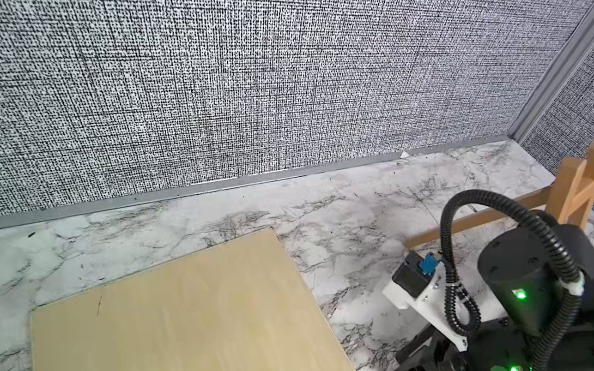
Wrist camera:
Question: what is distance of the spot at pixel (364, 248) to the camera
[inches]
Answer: Approximately 18.2 in

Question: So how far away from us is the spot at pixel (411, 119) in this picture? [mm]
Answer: Approximately 632 mm

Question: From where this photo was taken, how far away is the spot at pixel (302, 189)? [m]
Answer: Approximately 0.531 m

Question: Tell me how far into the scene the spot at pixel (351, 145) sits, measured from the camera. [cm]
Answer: Approximately 61.5 cm

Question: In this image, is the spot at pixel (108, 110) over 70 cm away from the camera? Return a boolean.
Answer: False

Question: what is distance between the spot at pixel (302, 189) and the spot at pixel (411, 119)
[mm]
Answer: Approximately 277 mm

